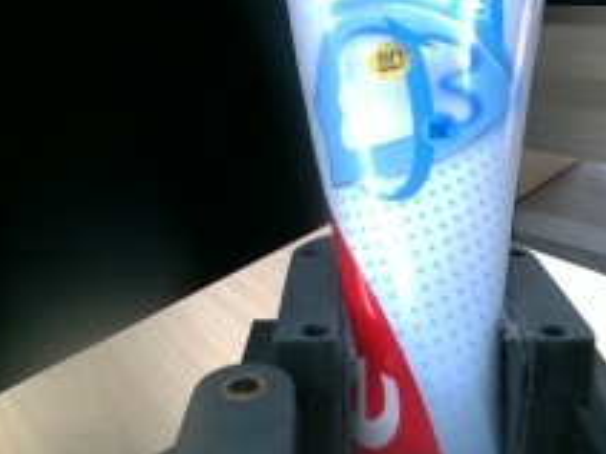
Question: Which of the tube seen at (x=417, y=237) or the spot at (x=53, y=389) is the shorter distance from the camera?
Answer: tube seen at (x=417, y=237)

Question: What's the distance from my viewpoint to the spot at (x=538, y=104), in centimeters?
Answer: 155.6

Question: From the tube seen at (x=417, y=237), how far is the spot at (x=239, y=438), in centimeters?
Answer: 3.4

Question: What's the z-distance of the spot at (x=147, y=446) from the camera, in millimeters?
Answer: 399

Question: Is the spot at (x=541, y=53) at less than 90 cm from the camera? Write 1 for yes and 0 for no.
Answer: 0

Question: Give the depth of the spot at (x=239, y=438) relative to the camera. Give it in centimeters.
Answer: 6.2

